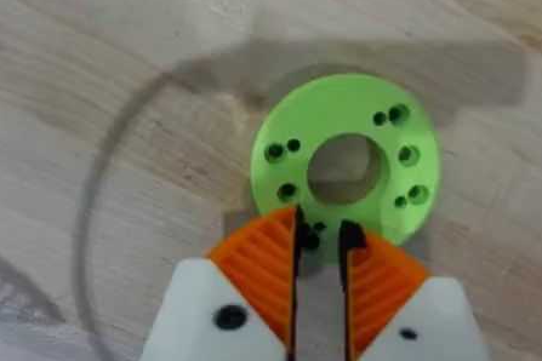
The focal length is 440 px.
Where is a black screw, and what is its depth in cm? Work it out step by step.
Pixel: (230, 316)
Edges: (214, 317), (246, 317)
Size in the image = 246 - 214 = 32 px
Actual size ≈ 1.0 cm
Depth = focal length · actual size / size in the image = 440 · 1.0 / 32 = 13.8 cm
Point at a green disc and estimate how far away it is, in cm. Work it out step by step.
Pixel: (344, 103)
Edges: (253, 189), (435, 140)
Size in the image = √((435 - 253)² + (189 - 140)²) = 188 px
Actual size ≈ 8.3 cm
Depth = focal length · actual size / size in the image = 440 · 8.3 / 188 = 19.4 cm
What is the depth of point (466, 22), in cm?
20.8
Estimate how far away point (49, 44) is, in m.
0.195
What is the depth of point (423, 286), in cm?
15.2
